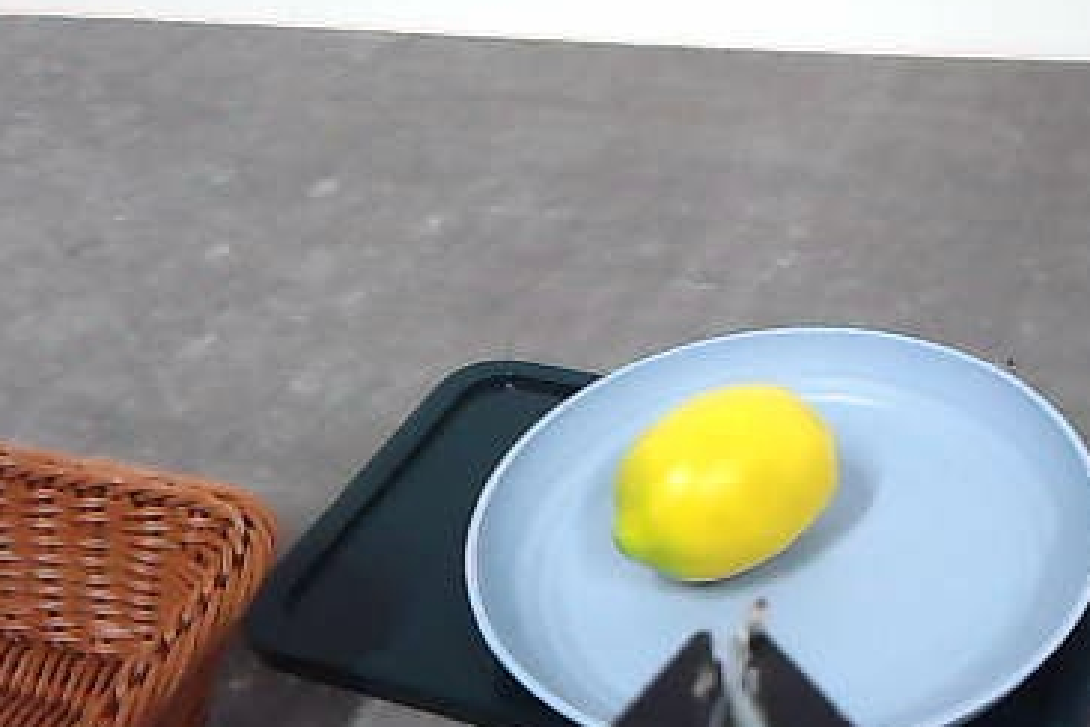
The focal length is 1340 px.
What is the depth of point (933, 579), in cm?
41.9
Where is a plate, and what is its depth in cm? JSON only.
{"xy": [960, 561], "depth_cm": 42.3}
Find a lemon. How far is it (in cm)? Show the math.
Location: (728, 484)
Endpoints: (645, 561), (803, 403)
Span in the image = √((803 - 645)² + (561 - 403)²) = 223 px
True span ≈ 7.0 cm
Distance = focal length · true span / span in the image = 1340 · 7.0 / 223 = 42.1 cm
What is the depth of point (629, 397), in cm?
48.1
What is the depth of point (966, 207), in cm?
62.3
